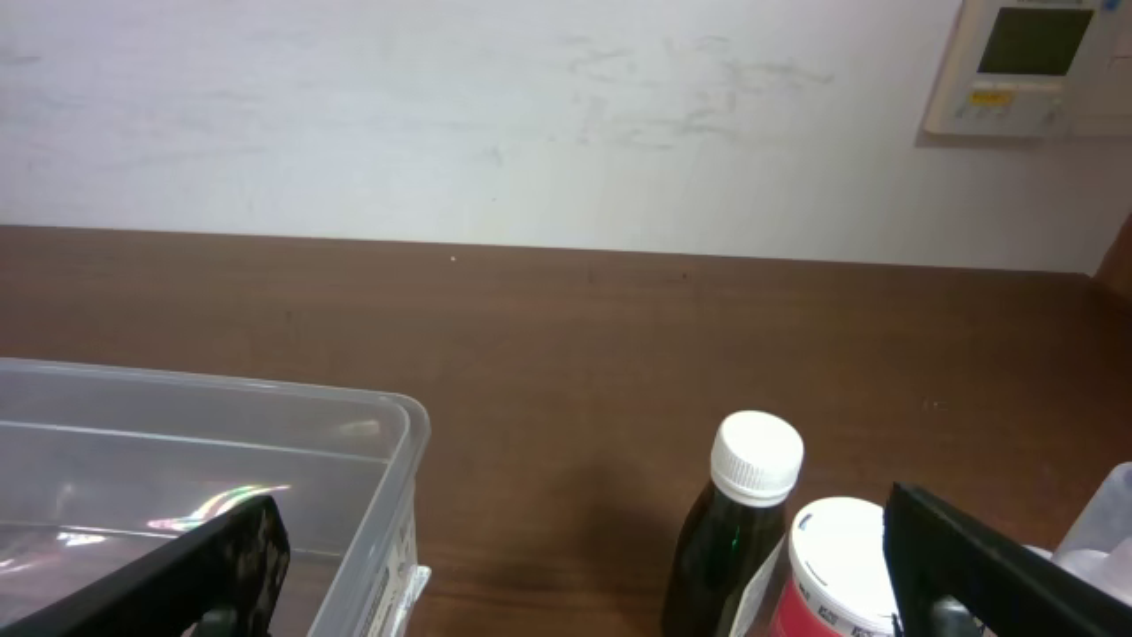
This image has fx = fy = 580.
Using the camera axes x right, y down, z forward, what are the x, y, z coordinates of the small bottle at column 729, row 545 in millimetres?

(61, 84, 208)

